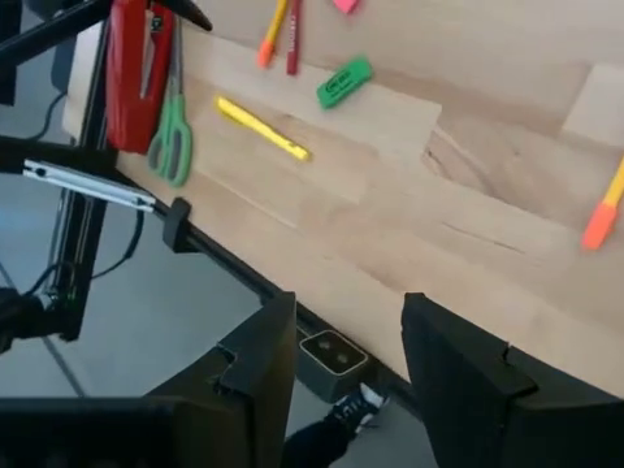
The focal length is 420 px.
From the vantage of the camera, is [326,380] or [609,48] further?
[326,380]

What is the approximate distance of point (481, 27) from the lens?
0.929 ft

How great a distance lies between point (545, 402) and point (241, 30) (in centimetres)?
44.5

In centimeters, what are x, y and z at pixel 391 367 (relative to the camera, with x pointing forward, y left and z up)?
(32.6, -6.2, -10.3)

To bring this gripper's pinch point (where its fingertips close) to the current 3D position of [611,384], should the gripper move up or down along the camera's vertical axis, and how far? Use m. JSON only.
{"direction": "down", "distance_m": 0.067}

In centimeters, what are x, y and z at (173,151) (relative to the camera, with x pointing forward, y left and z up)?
(48.3, 15.8, 9.4)

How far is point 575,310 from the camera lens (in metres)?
0.25

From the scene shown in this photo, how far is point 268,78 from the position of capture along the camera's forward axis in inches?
15.83

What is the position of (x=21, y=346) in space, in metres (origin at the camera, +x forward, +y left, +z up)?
(3.073, 2.138, -0.827)

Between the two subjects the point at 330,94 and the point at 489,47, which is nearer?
the point at 489,47

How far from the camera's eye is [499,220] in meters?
0.28

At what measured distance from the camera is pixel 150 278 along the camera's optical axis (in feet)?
6.63

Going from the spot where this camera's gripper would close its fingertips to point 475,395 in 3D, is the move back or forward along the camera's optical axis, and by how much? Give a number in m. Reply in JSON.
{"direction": "back", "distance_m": 0.040}

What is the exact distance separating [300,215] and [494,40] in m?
0.20

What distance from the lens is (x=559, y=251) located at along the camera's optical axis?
0.840 ft

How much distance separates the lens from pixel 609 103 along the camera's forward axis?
0.24 m

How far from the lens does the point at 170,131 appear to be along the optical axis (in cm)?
48.0

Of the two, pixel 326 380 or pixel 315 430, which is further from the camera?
pixel 315 430

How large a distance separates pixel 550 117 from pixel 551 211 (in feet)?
0.19

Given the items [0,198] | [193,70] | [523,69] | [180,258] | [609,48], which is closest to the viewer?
[609,48]

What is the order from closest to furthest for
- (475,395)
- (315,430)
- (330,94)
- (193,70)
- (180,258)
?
(475,395) < (330,94) < (193,70) < (315,430) < (180,258)

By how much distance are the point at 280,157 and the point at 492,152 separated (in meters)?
0.19

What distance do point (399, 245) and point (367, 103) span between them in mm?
116

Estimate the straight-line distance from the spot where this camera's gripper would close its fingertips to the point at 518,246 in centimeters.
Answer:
20.3

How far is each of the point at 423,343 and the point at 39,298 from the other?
27.00 inches

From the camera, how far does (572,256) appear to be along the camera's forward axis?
0.25 m

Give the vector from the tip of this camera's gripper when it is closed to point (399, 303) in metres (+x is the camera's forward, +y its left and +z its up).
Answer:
(0.213, -0.056, -0.034)
